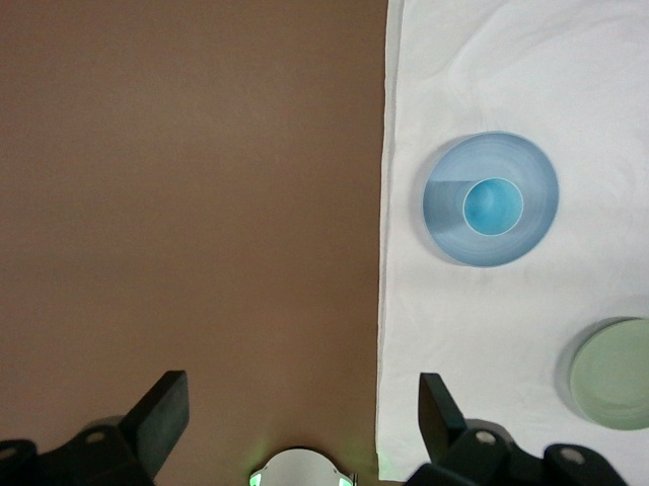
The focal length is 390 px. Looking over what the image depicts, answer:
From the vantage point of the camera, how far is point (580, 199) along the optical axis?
582 millimetres

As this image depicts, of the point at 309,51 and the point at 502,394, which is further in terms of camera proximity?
the point at 502,394

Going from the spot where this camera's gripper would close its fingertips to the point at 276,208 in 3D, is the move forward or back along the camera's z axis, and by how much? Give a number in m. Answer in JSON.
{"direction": "forward", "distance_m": 0.438}

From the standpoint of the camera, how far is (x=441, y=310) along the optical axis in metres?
0.626

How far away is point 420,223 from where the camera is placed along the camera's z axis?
59.8cm

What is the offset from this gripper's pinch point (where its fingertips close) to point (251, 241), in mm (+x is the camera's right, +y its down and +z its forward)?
(-108, -71, 451)

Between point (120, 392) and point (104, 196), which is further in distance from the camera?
point (120, 392)

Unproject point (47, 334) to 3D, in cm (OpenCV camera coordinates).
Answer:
(-47.6, 14.8, 66.1)

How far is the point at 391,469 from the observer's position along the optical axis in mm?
693

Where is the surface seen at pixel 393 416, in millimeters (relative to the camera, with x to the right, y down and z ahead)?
(113, 290, 669)

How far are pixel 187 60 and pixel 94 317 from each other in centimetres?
43.9

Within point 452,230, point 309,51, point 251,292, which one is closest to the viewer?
point 309,51

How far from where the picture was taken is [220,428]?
69.1cm

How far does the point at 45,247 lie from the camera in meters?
0.628

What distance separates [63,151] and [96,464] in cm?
64.1

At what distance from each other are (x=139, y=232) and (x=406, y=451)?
58.1 centimetres

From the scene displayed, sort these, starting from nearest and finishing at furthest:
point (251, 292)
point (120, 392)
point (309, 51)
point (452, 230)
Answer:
point (309, 51), point (452, 230), point (251, 292), point (120, 392)

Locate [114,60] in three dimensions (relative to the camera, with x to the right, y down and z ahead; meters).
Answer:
(-0.308, -0.270, 0.562)

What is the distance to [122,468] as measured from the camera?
0.087 metres

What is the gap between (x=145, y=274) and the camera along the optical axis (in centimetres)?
63.3

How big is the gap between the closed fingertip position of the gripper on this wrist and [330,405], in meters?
0.549

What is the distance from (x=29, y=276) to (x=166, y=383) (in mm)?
663

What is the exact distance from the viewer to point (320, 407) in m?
0.674

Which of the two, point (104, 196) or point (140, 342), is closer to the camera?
point (104, 196)

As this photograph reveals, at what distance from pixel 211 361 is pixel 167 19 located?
52.8 cm

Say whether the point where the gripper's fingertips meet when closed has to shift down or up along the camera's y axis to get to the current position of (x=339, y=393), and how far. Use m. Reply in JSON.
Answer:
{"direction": "down", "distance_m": 0.186}

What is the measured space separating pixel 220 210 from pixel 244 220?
0.133 feet
